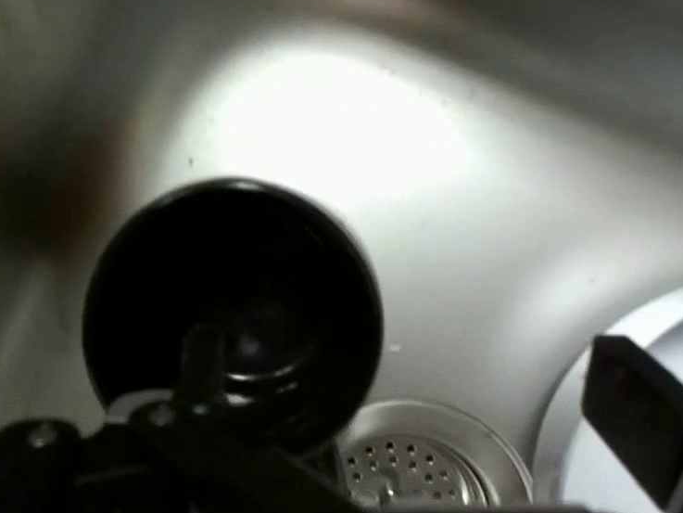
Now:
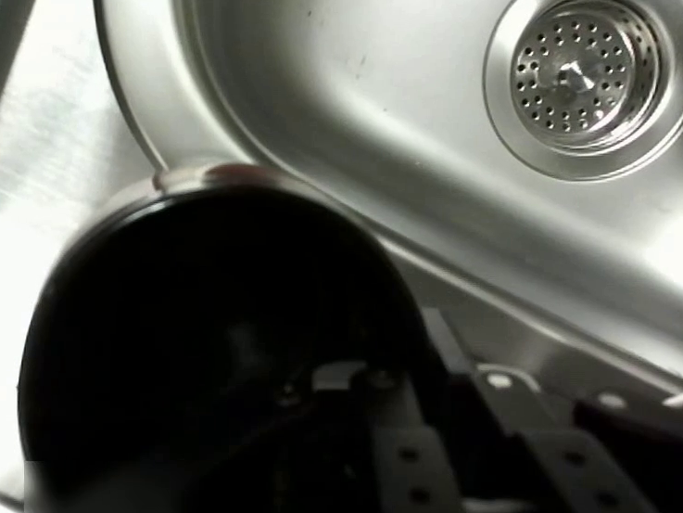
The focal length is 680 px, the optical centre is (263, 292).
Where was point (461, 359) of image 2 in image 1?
on the gripper
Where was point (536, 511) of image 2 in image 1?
on the gripper
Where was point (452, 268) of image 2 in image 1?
out of view
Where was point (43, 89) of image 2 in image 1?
out of view
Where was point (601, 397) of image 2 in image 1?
on the gripper
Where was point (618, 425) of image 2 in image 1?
on the gripper
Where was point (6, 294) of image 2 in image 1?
out of view
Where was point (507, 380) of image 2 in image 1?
on the gripper
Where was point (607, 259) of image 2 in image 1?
out of view
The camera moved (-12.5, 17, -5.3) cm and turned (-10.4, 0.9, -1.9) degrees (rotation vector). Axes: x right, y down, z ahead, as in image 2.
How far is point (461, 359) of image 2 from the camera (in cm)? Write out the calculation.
Same point in image 1: it moves with the camera, so can't triangulate
Depth ≈ 14.1 cm
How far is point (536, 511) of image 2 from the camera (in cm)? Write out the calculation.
Same point in image 1: it moves with the camera, so can't triangulate
Depth ≈ 9.6 cm
